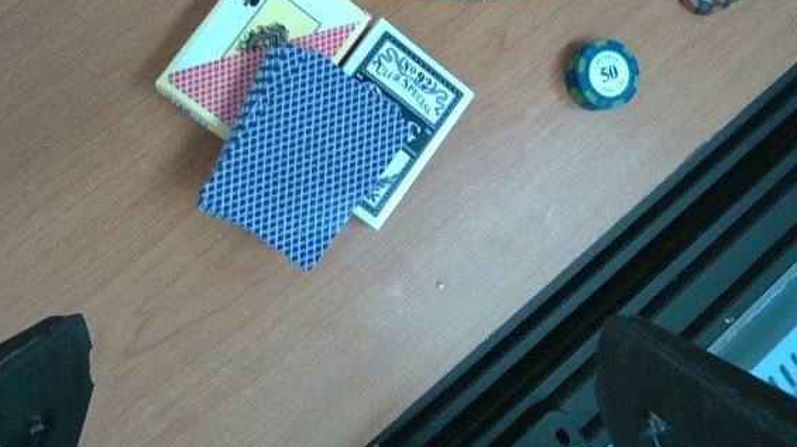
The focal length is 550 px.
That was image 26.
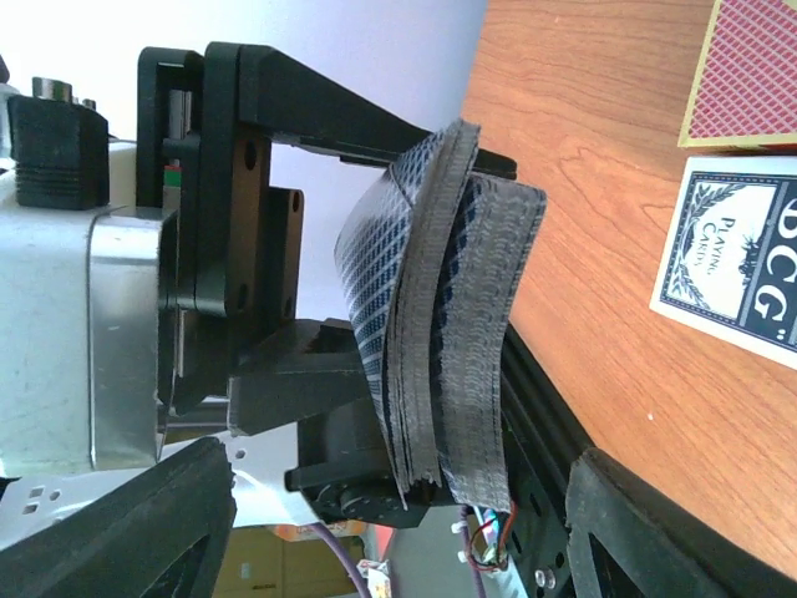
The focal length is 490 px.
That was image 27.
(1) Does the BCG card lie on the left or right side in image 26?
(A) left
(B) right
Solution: (A)
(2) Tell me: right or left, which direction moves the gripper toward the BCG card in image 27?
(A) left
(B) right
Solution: (B)
